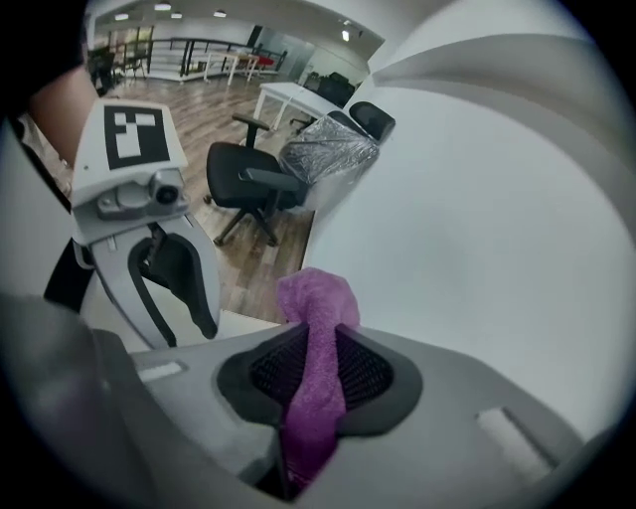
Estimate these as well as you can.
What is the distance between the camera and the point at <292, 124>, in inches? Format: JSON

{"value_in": 79.1}

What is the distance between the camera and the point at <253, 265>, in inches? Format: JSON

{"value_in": 34.3}

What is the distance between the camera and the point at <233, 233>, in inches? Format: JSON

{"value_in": 35.0}

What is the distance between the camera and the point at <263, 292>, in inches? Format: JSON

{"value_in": 32.7}

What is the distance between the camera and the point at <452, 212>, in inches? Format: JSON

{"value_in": 10.0}

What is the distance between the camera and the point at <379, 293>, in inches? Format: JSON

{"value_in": 14.5}

